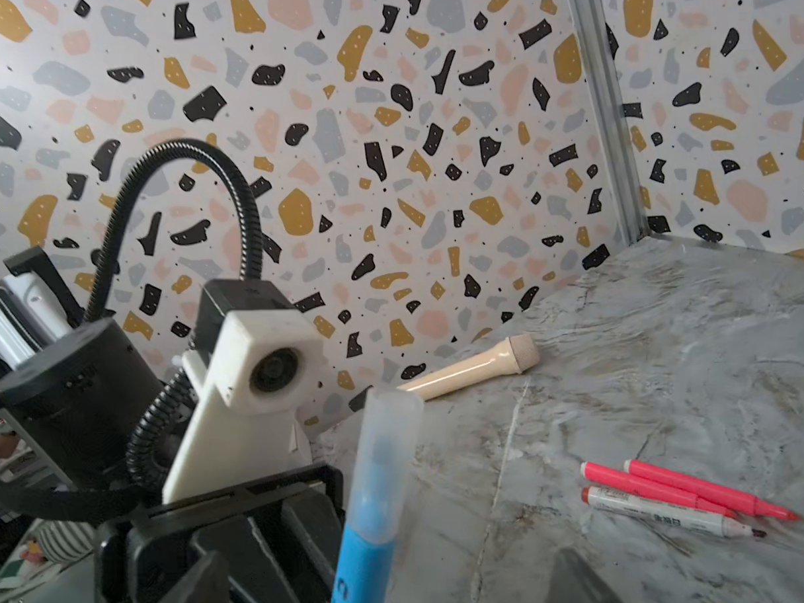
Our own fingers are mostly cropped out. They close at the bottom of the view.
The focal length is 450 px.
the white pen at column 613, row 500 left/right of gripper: Right
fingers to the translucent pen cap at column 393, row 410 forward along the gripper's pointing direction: 2.8 centimetres
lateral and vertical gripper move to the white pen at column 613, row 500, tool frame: 19.3 centimetres to the right, then 21.8 centimetres down
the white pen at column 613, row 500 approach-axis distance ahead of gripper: 22.3 centimetres
